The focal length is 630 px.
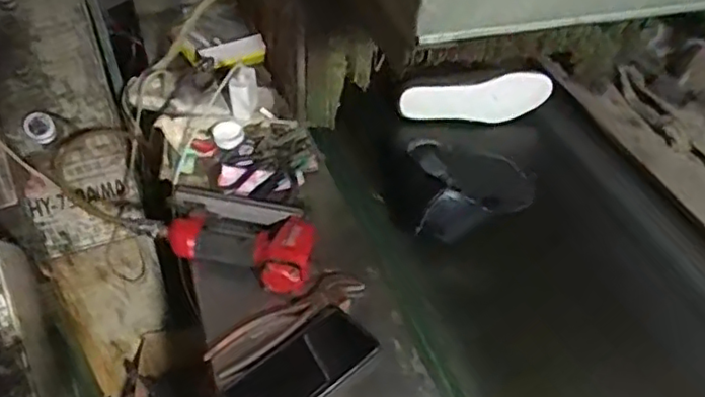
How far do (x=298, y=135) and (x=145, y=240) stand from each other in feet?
1.20

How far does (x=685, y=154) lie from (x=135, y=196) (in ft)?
2.98

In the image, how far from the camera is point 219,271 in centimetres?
76.8

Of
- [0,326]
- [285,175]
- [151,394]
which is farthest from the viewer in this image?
[151,394]

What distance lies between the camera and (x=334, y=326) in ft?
2.95

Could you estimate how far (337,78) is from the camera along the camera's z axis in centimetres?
97.3

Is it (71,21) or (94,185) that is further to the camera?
(71,21)

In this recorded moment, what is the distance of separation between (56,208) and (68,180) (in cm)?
7.3

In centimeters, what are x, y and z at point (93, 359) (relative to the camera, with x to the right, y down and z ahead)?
(-53.2, 33.0, 130.3)

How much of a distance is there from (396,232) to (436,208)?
126 millimetres

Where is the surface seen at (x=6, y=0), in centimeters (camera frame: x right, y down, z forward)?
(-64.8, -37.1, 118.7)

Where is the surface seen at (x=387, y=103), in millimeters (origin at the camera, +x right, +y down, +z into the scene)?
(57, -155, 1035)

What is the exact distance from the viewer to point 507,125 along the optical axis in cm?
112.3

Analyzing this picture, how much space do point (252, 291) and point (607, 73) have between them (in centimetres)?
75.3

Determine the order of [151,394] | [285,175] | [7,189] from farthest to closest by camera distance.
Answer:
[151,394]
[7,189]
[285,175]

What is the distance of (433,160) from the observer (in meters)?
0.91

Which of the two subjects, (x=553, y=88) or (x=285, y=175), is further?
(x=553, y=88)

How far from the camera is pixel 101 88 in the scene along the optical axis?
1152mm

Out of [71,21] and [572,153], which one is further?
[71,21]

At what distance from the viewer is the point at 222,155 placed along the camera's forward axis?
0.94 meters

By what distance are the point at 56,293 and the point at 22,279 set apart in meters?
0.30

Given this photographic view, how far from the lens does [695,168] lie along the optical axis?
97.5cm

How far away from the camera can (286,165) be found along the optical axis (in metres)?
0.93
